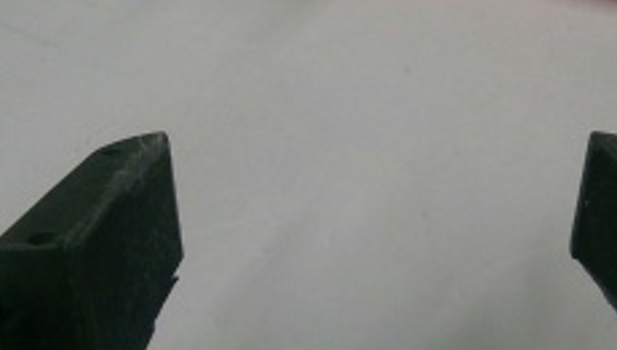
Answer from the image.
Between pixel (540,321) and pixel (460,212), the one closer to the camera is pixel (540,321).
From the look of it, pixel (369,231) is 157 mm from the camera.
The vector from pixel (273,38) to pixel (426,33) has a length of 60 mm.
From the look of it, pixel (273,38) is 230 mm from the camera.
Seen from the camera, pixel (263,324) lies at a depth of 148 mm.
The distance between the camera and pixel (426,33) comes out to 205 mm.
